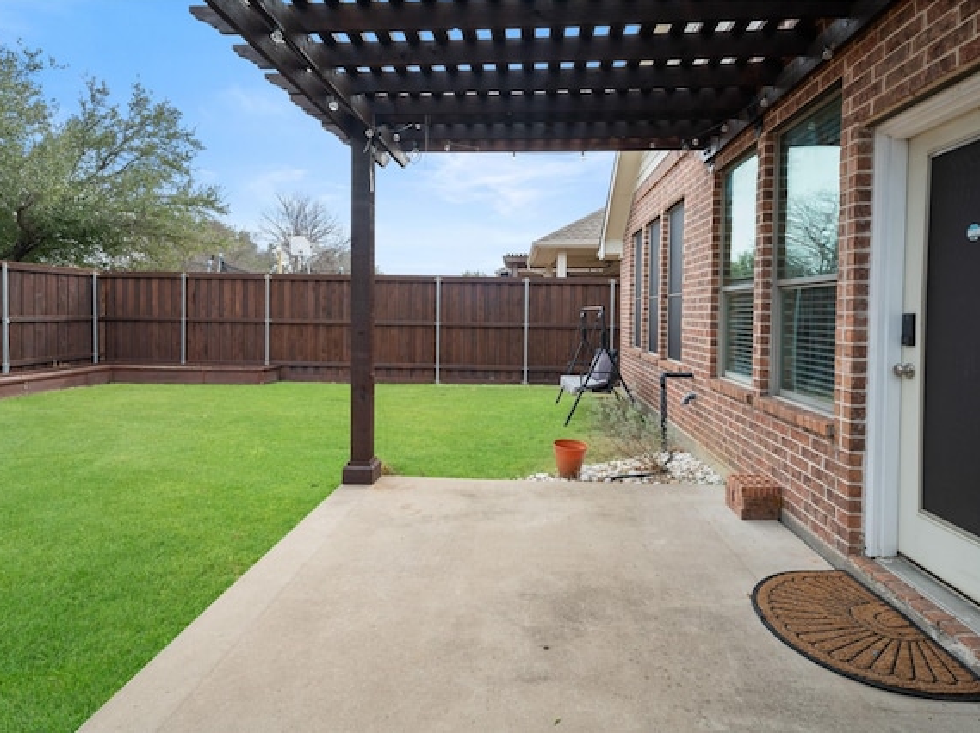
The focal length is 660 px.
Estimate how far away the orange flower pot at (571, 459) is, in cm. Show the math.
Edge pixels: (569, 438), (569, 479)
True size: about 30.3 cm
Size in pixels = 479 - 438 = 41 px
Distance from the camera = focal length * true size / size in pixels = 660 * 30.3 / 41 = 487.8 cm
